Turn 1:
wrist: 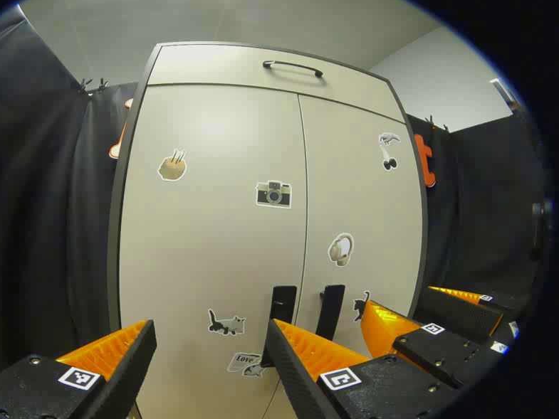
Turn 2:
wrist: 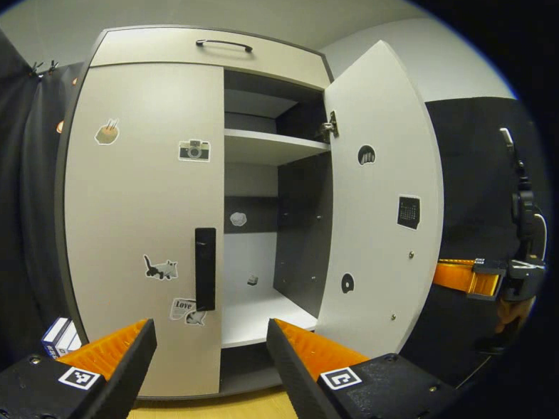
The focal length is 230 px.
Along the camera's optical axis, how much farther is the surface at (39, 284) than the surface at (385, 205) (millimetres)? 86
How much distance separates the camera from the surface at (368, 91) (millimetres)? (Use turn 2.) 327
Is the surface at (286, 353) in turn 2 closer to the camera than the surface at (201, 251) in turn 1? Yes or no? Yes
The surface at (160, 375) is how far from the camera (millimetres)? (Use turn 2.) 287
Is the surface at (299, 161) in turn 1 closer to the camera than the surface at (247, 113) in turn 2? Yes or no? Yes
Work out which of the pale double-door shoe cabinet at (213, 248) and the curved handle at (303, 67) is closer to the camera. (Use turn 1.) pale double-door shoe cabinet
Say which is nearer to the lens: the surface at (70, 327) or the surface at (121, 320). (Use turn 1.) surface at (121, 320)
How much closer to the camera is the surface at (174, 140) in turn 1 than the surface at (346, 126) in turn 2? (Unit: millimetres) 130
